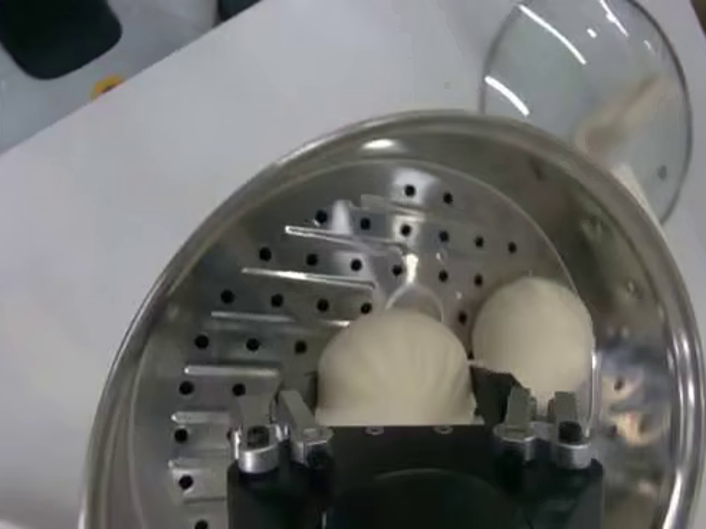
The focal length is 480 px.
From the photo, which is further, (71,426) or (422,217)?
(71,426)

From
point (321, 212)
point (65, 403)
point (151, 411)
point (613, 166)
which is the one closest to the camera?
point (151, 411)

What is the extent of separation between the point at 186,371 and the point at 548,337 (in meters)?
0.193

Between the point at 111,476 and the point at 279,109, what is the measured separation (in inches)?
11.82

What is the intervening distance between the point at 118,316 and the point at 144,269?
1.55 inches

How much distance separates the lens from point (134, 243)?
1.186ft

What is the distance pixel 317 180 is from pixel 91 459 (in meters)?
0.161

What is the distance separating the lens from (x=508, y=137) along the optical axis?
0.698 ft

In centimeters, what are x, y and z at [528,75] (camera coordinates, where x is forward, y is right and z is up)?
(46.7, 17.6, 18.9)

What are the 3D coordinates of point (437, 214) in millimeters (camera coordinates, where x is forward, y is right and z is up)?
(279, 50, 29)

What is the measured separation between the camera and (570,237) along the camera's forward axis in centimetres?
28.6

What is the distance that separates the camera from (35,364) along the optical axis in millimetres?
341

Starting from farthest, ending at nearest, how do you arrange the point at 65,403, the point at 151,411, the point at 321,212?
the point at 65,403 → the point at 321,212 → the point at 151,411

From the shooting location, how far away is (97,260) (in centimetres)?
35.4

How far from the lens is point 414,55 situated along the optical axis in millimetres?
431

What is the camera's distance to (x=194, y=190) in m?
0.375

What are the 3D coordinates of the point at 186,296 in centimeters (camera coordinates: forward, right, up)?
(23.4, -8.1, -1.6)

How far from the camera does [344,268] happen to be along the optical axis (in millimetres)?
262

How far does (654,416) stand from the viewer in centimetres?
26.4

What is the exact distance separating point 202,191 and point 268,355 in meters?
0.180

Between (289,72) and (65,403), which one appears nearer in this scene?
(65,403)

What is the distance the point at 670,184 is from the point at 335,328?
484 mm

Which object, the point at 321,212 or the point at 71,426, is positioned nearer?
the point at 321,212
